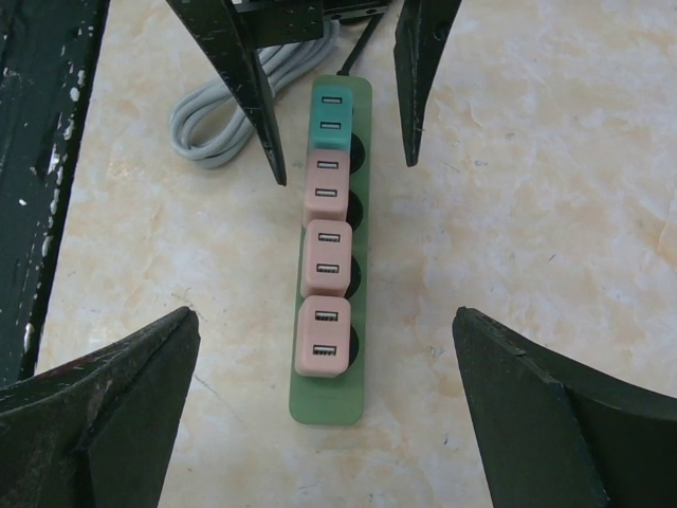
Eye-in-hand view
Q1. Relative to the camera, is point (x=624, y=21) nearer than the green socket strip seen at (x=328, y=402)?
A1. No

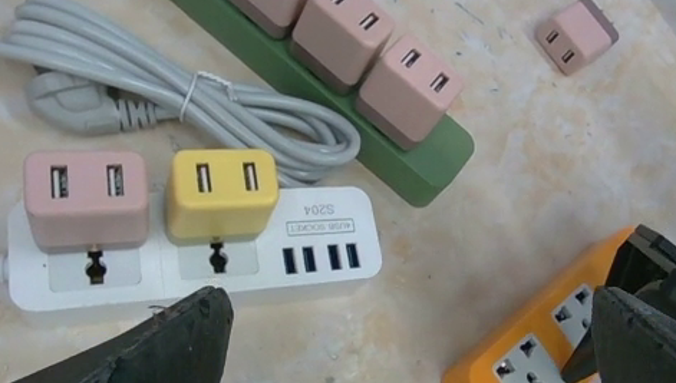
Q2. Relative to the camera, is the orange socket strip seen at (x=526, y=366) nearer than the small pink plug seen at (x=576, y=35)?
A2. Yes

